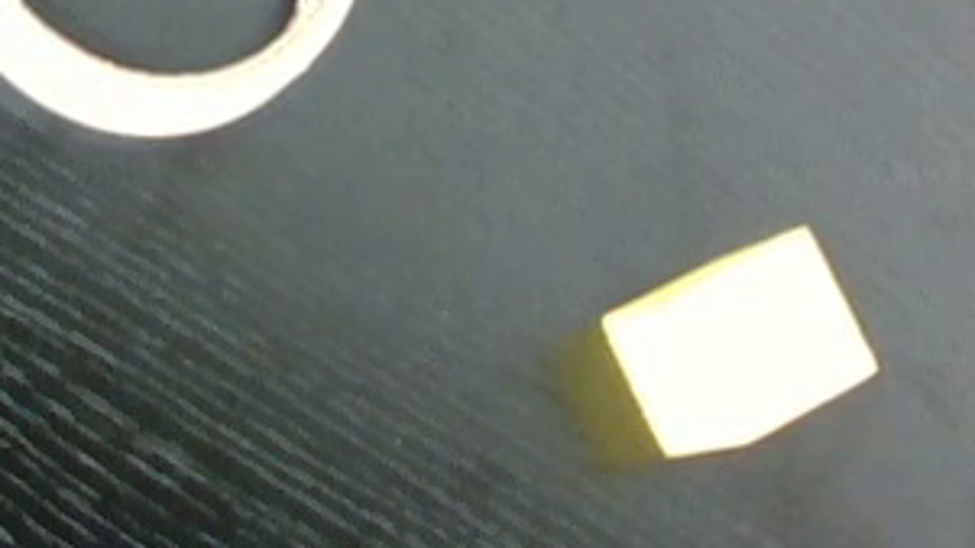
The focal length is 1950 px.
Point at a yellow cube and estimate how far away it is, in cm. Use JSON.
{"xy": [736, 345], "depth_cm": 42.0}
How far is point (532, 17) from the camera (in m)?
0.46
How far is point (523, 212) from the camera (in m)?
0.45
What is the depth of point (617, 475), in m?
0.45
